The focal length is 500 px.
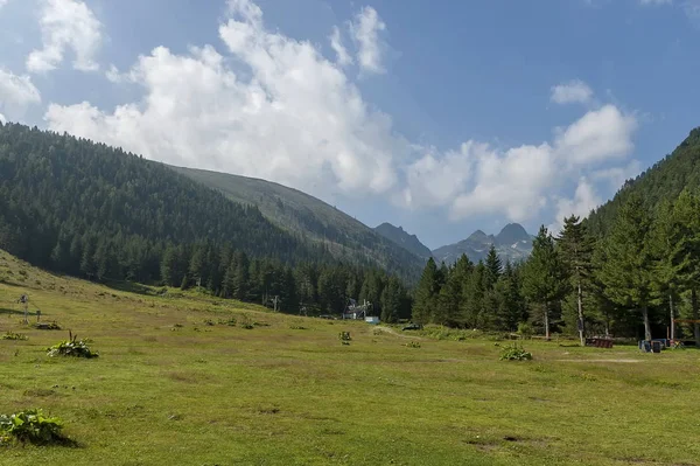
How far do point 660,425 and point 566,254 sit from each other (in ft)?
175

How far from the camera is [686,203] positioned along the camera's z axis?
67.8 metres

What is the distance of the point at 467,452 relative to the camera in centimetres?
1886

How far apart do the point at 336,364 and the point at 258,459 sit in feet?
87.1

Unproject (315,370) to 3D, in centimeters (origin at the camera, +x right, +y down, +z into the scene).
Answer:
(-262, 1048, 3791)

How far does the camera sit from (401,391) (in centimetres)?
3203

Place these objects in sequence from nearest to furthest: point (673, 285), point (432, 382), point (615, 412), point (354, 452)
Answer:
1. point (354, 452)
2. point (615, 412)
3. point (432, 382)
4. point (673, 285)

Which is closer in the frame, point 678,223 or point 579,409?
point 579,409

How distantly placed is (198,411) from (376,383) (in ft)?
48.6

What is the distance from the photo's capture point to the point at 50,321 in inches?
2650

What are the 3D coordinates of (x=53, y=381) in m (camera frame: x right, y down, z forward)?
(-16.24, 8.10, 27.23)

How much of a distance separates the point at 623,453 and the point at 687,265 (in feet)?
184

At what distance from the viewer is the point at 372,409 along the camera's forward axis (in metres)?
26.0

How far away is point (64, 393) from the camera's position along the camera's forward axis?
24641mm

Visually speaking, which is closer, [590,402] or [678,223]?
[590,402]

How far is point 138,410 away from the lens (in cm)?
2222

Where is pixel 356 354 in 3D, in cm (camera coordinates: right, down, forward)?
(70, 1324, 5434)

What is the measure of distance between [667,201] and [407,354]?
4532 centimetres

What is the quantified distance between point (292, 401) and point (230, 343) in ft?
108

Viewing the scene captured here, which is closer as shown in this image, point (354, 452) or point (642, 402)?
point (354, 452)

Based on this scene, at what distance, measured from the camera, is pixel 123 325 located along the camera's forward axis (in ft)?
232

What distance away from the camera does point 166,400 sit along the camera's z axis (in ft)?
81.0

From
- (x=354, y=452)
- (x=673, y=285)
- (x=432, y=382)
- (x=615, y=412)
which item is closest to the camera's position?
(x=354, y=452)
